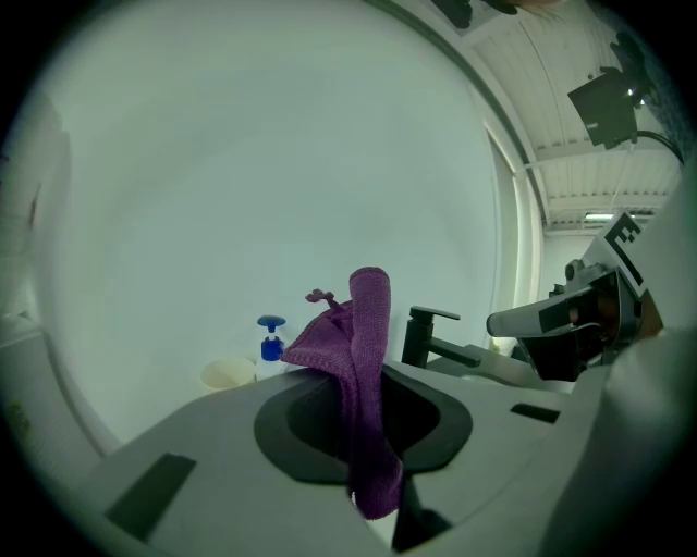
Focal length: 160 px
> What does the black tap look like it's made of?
Metal with a matte black finish
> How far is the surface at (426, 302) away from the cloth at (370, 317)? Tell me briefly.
I'd say 14.7 inches.
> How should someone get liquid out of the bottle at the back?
Press down on its blue top
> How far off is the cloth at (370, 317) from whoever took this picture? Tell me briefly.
Looks like 3.9 inches.
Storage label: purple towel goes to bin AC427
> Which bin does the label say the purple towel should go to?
The label says it goes to bin AC427.
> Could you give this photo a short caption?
Gripper holding a purple cloth
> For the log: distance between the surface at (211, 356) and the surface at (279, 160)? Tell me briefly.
My estimate is 13.5 inches.
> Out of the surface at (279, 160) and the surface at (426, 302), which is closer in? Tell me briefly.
the surface at (279, 160)
